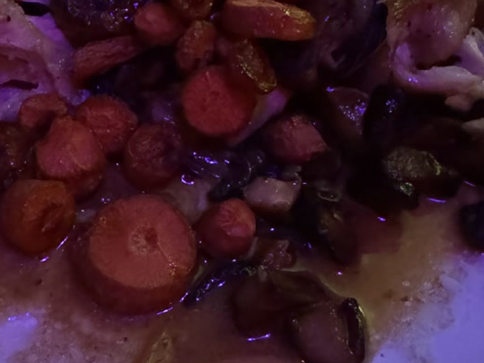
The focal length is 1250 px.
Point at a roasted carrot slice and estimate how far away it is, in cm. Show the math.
Pixel: (138, 255)
Opposite edges: (103, 307), (171, 204)
Apparent size = √((171 - 103)² + (307 - 204)²) = 123 px
True size ≈ 3.3 cm
Distance = focal length × true size / apparent size = 1250 × 3.3 / 123 = 33.5 cm
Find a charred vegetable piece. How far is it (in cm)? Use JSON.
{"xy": [469, 152], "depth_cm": 35.4}
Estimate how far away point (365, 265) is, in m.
0.35
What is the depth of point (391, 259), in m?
0.35
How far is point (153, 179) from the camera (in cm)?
35.6
